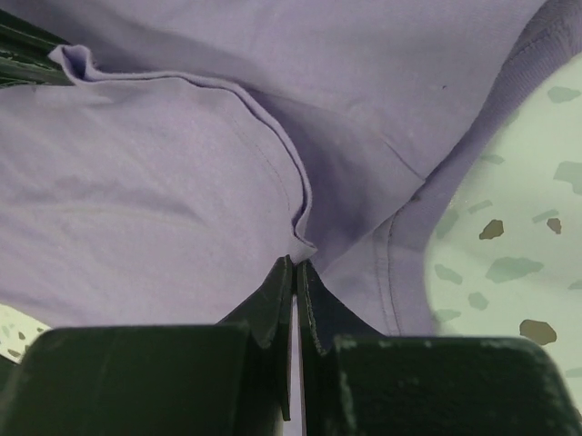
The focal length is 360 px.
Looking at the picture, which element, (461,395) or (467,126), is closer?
(461,395)

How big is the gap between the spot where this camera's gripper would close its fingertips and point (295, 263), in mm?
4

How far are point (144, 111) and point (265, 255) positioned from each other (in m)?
0.10

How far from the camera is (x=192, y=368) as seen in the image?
0.03 metres

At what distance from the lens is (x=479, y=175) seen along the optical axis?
0.532 feet

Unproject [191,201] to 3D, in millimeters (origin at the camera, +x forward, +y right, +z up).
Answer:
(214, -64, 13)

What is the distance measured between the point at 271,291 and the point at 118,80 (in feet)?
0.43

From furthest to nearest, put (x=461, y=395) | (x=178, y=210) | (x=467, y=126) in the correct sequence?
(x=178, y=210), (x=467, y=126), (x=461, y=395)

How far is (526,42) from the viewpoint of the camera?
133 millimetres

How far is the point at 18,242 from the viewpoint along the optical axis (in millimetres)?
293

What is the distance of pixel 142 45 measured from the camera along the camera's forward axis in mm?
182

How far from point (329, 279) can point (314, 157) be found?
0.240 ft

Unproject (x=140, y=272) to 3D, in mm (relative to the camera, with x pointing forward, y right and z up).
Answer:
(260, -115, -35)

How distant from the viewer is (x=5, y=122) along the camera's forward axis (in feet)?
0.78

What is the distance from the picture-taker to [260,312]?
89 mm

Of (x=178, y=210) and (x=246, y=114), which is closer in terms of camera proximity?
(x=246, y=114)

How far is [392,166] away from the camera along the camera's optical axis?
16.3 centimetres

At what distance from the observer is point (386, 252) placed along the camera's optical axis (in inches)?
7.52

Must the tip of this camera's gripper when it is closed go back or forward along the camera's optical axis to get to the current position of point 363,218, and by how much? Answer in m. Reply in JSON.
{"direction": "forward", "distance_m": 0.032}

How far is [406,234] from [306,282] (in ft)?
0.28

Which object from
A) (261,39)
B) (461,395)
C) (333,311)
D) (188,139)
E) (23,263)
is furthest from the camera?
(23,263)

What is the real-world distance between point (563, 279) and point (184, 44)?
0.22m

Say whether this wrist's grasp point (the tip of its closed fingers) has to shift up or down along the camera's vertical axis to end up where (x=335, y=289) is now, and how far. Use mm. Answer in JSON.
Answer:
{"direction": "down", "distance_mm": 21}

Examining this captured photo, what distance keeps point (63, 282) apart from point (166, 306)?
0.10 m

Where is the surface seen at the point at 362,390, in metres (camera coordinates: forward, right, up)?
(0.031, 0.006, -0.015)

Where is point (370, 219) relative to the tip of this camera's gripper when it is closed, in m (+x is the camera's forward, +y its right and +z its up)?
(0.030, 0.038, 0.020)

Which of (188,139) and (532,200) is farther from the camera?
(188,139)
